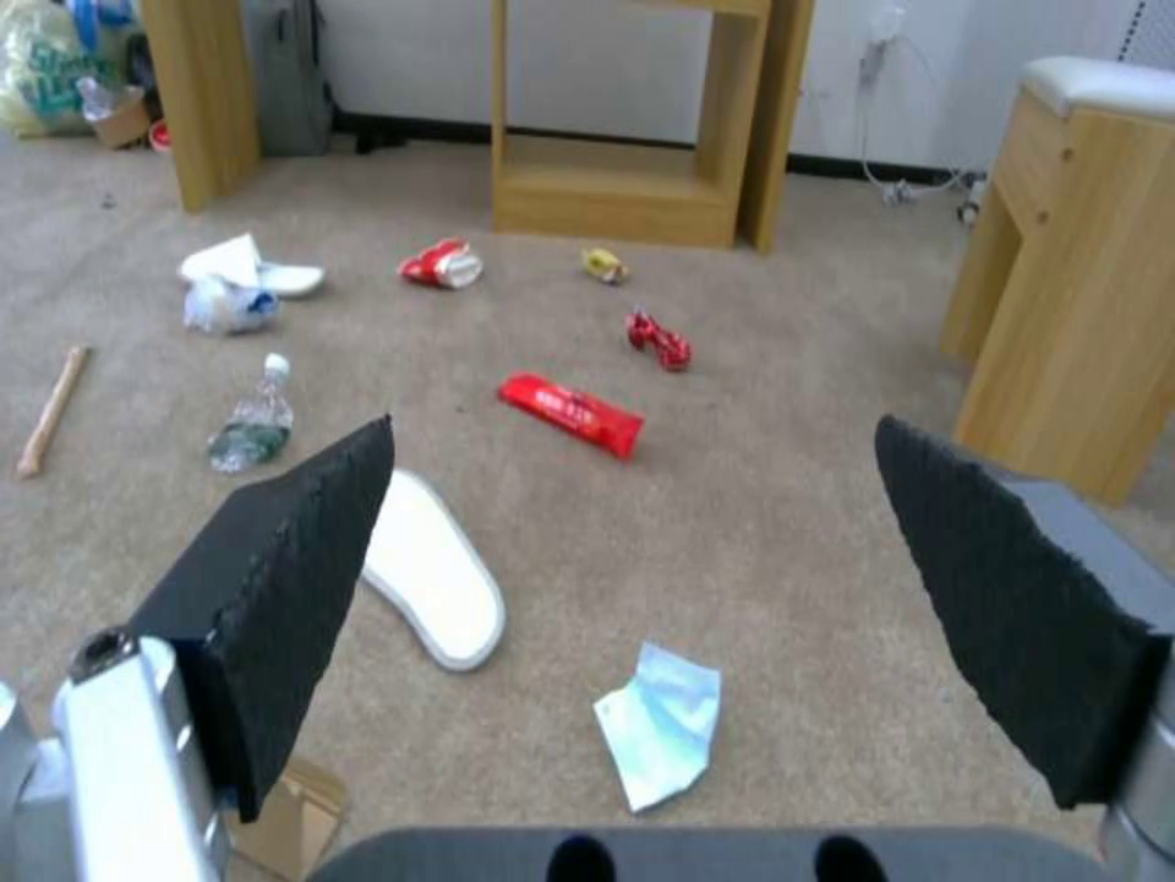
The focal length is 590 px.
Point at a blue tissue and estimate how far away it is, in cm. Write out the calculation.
Position in the image: (661, 723)
Edge pixels: (606, 741), (719, 699)
Size in pixels = √((719 - 606)² + (741 - 699)²) = 121 px
True size ≈ 10.6 cm
Distance from the camera = focal length · true size / size in pixels = 590 · 10.6 / 121 = 51.7 cm
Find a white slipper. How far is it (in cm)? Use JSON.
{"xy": [435, 577], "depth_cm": 62.1}
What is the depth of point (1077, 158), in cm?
73.8
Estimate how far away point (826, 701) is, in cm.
59.7
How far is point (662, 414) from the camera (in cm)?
92.5
